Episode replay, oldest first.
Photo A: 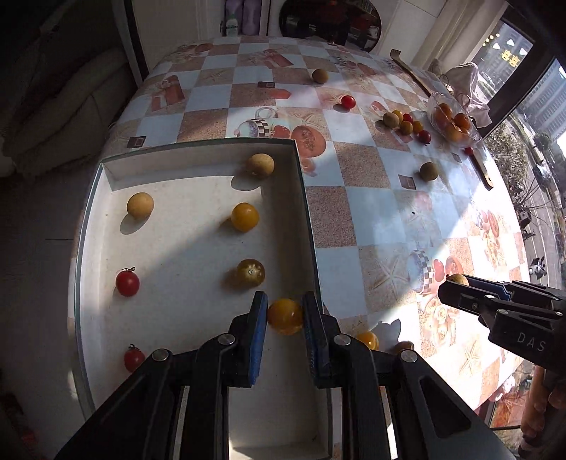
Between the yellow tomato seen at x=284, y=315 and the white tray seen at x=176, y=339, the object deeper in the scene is the white tray.
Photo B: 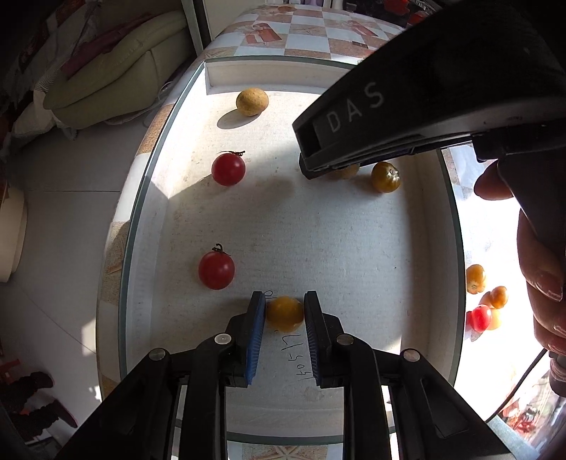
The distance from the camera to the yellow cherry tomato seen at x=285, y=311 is 115 mm.
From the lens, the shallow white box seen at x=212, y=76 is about 168 mm away.
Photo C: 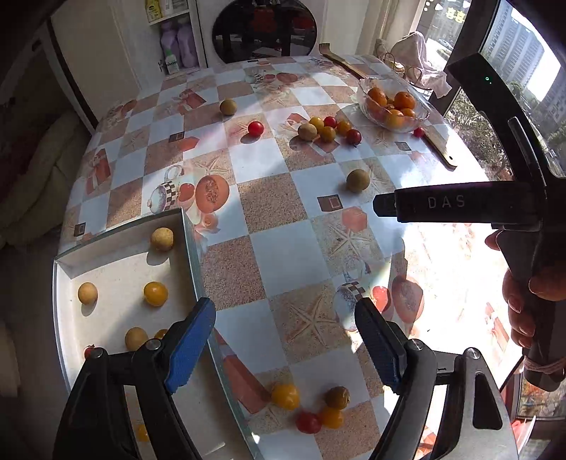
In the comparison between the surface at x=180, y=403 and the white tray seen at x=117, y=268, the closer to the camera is the surface at x=180, y=403.
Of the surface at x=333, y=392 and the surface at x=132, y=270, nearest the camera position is the surface at x=333, y=392.
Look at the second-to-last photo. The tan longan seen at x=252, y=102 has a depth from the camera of 148 mm.
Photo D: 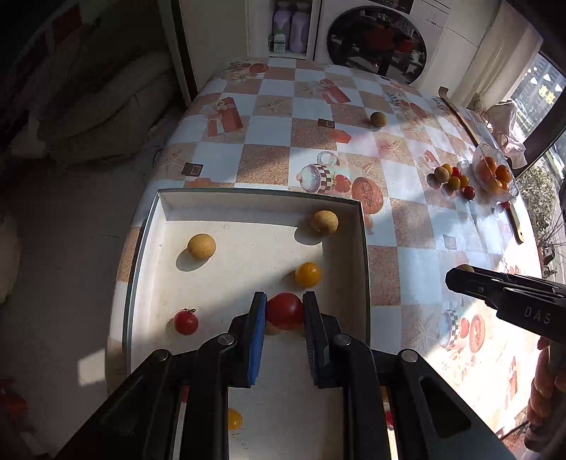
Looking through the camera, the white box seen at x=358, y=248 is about 200 mm away.
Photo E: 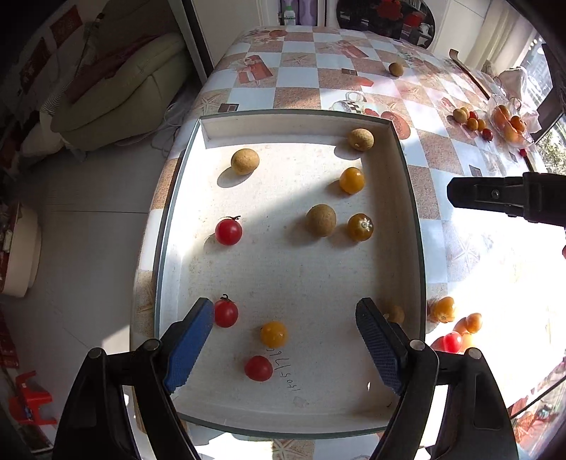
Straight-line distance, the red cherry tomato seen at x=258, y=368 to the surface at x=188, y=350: 87 mm.
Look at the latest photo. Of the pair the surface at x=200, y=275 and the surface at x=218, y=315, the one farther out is the surface at x=200, y=275.
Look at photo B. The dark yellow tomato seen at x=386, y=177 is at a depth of 134 mm.
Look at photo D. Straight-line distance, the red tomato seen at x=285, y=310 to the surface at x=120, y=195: 1172 mm.
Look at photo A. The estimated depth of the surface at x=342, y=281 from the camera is 192 mm.
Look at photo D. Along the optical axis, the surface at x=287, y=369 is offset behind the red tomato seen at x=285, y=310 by 67 mm.
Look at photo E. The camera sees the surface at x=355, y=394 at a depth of 149 mm.
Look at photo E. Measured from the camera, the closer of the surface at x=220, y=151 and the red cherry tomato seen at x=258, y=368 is the red cherry tomato seen at x=258, y=368.
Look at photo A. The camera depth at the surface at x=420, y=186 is 242 mm.
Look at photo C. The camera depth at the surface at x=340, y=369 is 173 mm.
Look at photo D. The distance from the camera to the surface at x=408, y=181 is 263 mm.
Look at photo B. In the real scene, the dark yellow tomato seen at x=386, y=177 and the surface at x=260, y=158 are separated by 92 mm, point to point.
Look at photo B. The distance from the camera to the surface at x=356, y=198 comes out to 149 mm.
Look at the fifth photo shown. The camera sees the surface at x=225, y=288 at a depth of 180 mm.
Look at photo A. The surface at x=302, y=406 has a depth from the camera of 150 mm.
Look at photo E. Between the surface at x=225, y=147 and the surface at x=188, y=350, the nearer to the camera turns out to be the surface at x=188, y=350.
